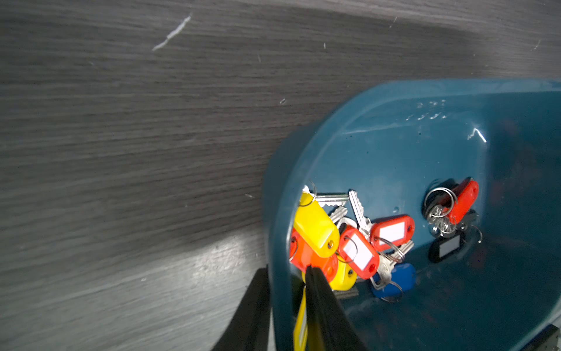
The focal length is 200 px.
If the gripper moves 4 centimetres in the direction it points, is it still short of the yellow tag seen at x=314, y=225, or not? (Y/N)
N
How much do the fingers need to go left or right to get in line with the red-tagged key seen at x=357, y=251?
Roughly 4.9 centimetres right.
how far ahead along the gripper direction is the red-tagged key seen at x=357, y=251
3.1 centimetres forward.
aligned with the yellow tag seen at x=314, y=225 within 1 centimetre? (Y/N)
N
